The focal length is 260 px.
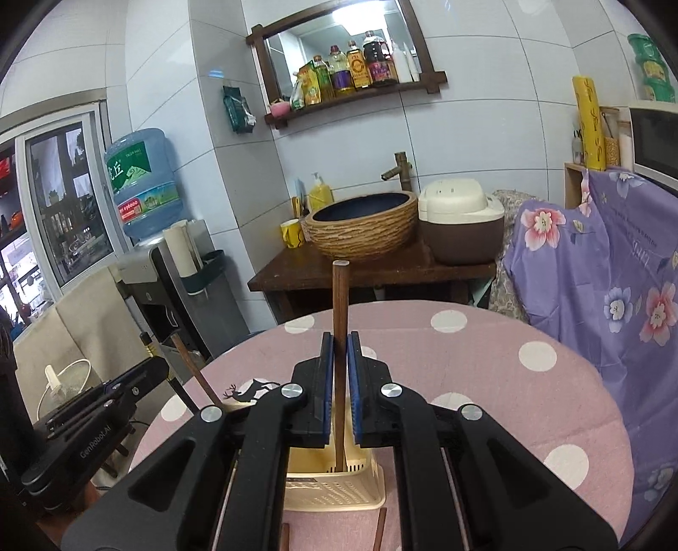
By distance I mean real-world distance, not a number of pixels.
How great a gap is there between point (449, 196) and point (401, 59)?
63.0 centimetres

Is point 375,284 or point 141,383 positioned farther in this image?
point 375,284

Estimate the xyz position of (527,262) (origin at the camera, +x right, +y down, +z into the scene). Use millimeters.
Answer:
(489, -30, 551)

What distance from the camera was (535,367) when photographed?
0.30 meters

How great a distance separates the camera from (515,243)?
0.59 metres

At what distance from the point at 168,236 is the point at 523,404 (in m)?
0.95

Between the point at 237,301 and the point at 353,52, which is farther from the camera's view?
the point at 237,301

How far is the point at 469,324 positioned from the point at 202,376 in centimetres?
44.2

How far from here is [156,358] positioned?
146 millimetres

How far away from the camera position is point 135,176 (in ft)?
2.08

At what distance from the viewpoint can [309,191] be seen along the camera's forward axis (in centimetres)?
110.3

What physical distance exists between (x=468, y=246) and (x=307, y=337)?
0.44 m

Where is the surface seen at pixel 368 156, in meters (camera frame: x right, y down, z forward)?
(0.121, -0.492, 1.017)

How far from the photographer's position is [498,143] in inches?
32.30

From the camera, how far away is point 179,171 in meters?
0.83

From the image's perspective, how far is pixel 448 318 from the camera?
1.564 ft

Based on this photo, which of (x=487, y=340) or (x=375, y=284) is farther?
(x=375, y=284)
